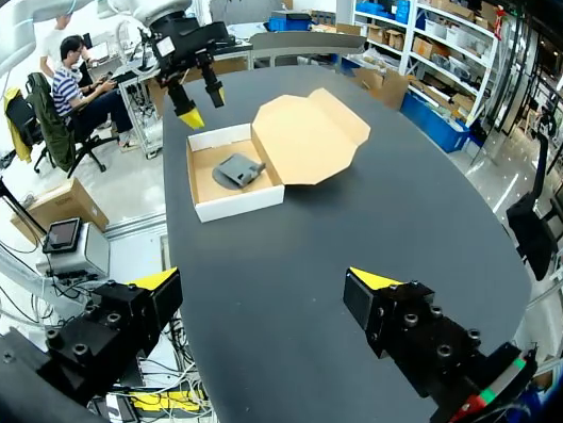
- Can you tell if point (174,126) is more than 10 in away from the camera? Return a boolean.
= True
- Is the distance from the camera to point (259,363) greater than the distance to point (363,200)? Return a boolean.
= False
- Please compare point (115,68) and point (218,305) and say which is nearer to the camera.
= point (218,305)
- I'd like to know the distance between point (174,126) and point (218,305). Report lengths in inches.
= 18.6
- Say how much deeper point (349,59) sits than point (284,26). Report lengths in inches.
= 33.3
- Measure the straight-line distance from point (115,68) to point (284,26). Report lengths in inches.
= 84.4
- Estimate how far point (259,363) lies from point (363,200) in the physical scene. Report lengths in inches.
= 12.2
